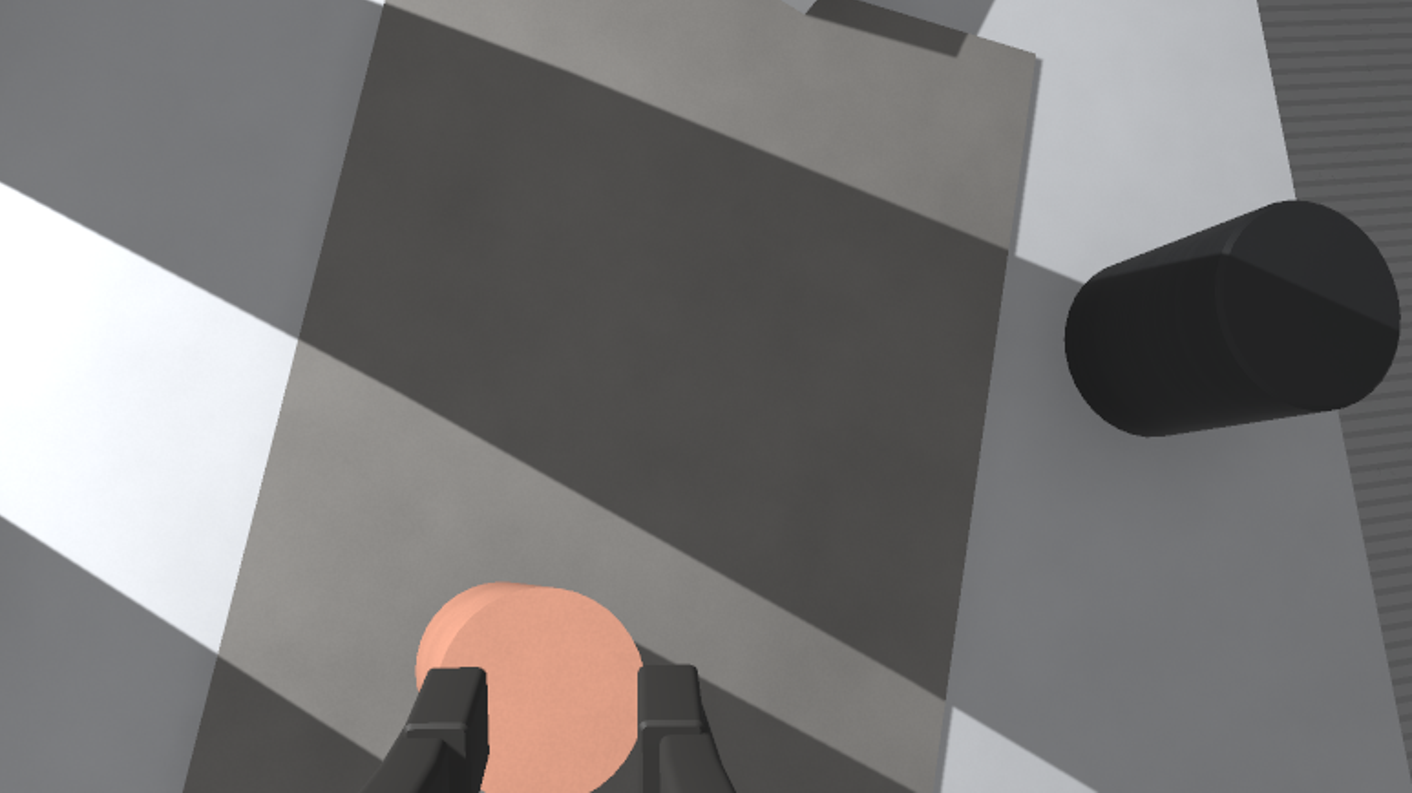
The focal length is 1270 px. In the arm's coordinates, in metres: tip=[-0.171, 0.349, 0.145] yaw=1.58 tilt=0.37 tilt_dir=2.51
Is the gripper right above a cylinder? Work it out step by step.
Cylinder: at (543, 682)
Where the gripper would land: (469, 647)
Offset right in the picture ≈ 0.016 m
Offset up in the picture ≈ -0.008 m
Picture right, in the arm's axes = (cos(yaw), sin(yaw)) = (cos(1.58), sin(1.58)) = (-0.009, 1.000)
Picture up, in the arm's axes = (-sin(yaw), cos(yaw)) = (-1.000, -0.009)
Move = offset right × picture right + offset up × picture up = 0.016 × (-0.009, 1.000) + (-0.008) × (-1.000, -0.009) = (0.008, 0.016) m
Target = tip + move = (-0.171, 0.349) + (0.008, 0.016) = (-0.163, 0.365) m
Distance to move = √(0.008² + 0.016²) = 0.018 m
Lined up (within 0.02 m)? 0.018 < 0.02, so yes
